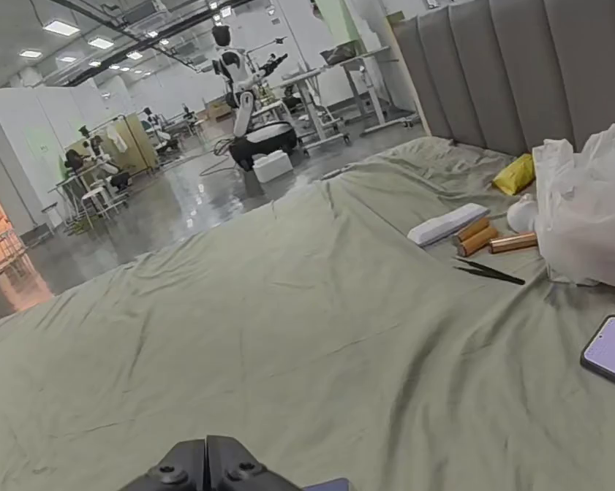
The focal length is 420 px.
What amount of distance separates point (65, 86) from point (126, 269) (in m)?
7.389

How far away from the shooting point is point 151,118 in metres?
6.867

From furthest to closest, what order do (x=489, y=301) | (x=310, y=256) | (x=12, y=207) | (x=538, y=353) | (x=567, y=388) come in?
(x=12, y=207) → (x=310, y=256) → (x=489, y=301) → (x=538, y=353) → (x=567, y=388)

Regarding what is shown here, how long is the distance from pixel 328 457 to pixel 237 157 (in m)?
4.155

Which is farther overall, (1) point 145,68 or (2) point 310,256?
(1) point 145,68

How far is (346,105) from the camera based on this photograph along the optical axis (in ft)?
17.990

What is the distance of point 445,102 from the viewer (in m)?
1.047

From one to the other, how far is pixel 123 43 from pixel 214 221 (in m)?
5.629

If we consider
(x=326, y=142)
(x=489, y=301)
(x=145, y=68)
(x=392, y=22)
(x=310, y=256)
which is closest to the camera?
(x=489, y=301)

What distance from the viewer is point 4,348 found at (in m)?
0.935

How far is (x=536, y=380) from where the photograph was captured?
0.381 meters

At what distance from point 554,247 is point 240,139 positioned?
4.076 m

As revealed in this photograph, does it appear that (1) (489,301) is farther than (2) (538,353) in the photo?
Yes

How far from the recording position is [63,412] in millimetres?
576

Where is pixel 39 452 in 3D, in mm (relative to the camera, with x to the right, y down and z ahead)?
(-393, 322, 487)

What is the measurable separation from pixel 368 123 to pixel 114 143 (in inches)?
185.18

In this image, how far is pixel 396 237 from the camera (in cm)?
75.7

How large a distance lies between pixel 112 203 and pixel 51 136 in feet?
8.930

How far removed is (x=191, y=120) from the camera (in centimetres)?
691.8

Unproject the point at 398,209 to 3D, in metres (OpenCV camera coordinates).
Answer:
(0.191, -0.075, 0.863)

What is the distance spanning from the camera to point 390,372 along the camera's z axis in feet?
1.528

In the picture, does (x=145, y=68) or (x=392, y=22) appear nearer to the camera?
(x=392, y=22)

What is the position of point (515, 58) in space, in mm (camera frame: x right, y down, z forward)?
(412, -349, 698)
